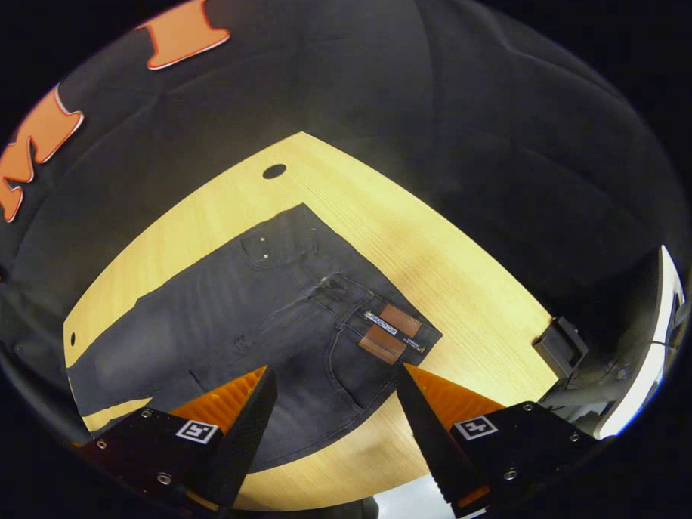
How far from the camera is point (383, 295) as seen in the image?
27.5 cm

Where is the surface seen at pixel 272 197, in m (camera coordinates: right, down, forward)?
(-0.136, -0.132, 0.424)

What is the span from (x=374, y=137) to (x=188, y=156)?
0.494m

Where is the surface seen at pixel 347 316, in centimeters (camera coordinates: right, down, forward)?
(0.2, 7.0, 25.8)

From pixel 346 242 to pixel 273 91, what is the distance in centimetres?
44.2

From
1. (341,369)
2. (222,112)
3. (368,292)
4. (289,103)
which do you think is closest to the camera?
(341,369)

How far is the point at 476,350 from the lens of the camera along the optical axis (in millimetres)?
228

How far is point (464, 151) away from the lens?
1.858 ft

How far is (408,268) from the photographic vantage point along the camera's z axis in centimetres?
30.1

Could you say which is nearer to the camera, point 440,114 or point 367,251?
point 367,251

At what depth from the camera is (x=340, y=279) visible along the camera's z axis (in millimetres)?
293

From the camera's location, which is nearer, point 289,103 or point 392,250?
point 392,250

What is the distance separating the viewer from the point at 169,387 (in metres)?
0.222

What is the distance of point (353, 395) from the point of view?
206 millimetres

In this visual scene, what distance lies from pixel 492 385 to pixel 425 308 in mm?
136

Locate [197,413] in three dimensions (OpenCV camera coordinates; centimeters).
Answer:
(-6.5, 7.7, 7.1)

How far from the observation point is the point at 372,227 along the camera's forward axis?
34.8 cm

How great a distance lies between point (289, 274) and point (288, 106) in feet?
1.572

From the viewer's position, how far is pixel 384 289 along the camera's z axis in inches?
11.05

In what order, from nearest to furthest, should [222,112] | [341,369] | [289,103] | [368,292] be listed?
[341,369] → [368,292] → [222,112] → [289,103]

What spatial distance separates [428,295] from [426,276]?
2.8 centimetres

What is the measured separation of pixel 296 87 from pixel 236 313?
56.2cm

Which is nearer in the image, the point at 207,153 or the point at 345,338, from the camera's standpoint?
the point at 345,338
